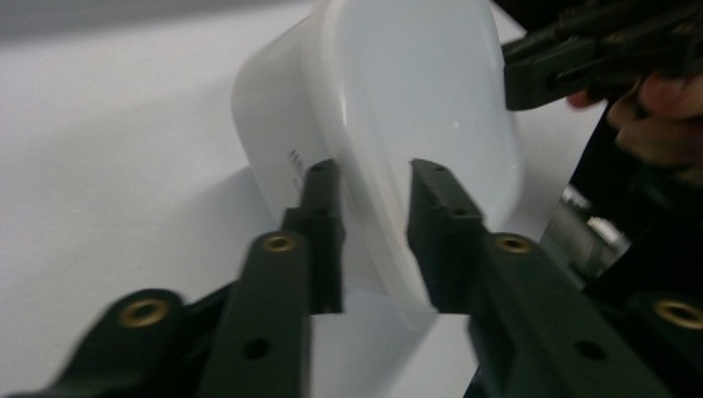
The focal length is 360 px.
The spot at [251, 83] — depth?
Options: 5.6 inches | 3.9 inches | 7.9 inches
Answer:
5.6 inches
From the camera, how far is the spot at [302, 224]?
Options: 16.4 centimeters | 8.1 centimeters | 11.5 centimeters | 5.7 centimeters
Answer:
8.1 centimeters
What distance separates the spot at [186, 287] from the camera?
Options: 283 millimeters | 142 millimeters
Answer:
142 millimeters
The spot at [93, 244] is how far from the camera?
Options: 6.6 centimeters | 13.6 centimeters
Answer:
13.6 centimeters
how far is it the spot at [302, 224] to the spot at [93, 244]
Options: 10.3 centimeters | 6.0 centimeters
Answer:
10.3 centimeters
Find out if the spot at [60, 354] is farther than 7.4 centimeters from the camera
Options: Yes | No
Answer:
Yes
